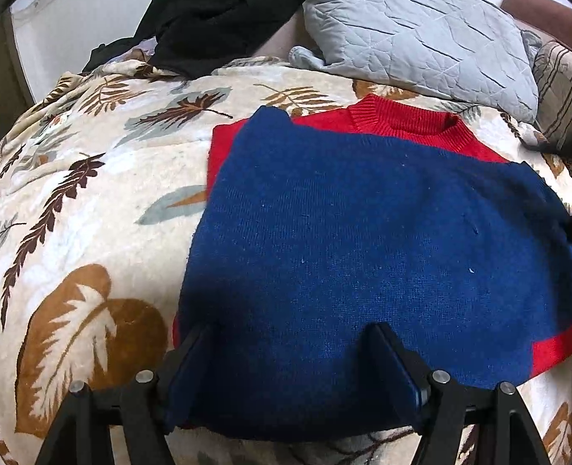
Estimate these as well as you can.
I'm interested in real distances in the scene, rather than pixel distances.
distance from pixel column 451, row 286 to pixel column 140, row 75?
around 57.0 centimetres

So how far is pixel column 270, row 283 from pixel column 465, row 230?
around 12.9 centimetres

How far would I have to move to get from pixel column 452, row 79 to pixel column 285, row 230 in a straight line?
around 42.9 centimetres

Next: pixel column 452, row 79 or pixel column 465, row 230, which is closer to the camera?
pixel column 465, row 230

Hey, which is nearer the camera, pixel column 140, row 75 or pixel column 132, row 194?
pixel column 132, row 194

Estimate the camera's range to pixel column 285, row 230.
around 13.5 centimetres

